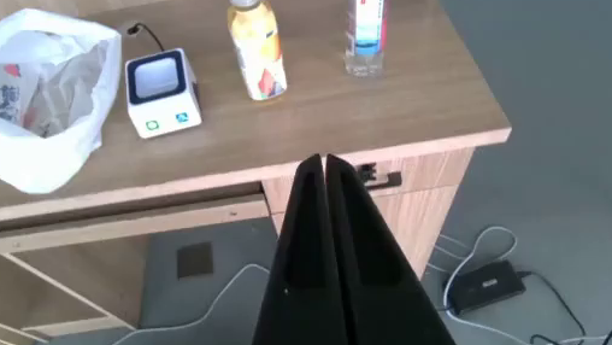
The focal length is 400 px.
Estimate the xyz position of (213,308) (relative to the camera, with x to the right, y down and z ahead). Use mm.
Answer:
(-282, 414, 1163)

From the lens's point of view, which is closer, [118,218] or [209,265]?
[118,218]

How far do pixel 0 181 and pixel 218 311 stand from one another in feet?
2.400

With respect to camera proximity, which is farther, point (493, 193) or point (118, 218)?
point (493, 193)

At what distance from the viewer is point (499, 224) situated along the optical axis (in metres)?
1.280

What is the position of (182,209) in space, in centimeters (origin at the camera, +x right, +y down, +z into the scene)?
(-21.6, 6.4, 66.9)

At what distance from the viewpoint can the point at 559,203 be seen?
1.319m

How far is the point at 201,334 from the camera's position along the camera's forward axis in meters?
1.119

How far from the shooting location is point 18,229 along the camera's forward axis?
67.0 centimetres

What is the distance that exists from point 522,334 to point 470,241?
29.6 cm

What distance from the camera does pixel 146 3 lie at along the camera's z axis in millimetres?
797

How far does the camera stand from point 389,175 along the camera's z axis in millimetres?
621

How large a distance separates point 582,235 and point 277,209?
1.093 meters

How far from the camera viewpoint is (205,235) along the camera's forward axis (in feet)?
4.320

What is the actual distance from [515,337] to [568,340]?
0.441 feet

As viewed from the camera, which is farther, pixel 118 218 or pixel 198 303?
pixel 198 303

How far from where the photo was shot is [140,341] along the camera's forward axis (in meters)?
1.116
